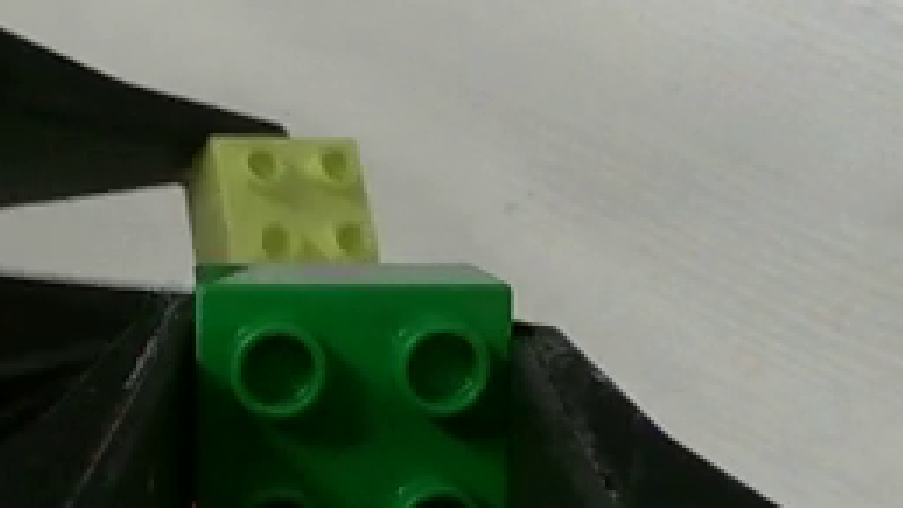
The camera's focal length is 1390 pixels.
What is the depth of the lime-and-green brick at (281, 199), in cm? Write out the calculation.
True size: about 3.5 cm
Edge pixels: (190, 202), (365, 197)
Apparent size = sqrt((365 - 190)^2 + (202 - 197)^2) = 175 px
Depth = focal length * true size / apparent size = 1390 * 3.5 / 175 = 27.8 cm
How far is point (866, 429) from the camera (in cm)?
35.4
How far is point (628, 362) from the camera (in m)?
0.391
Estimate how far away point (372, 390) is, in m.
0.134
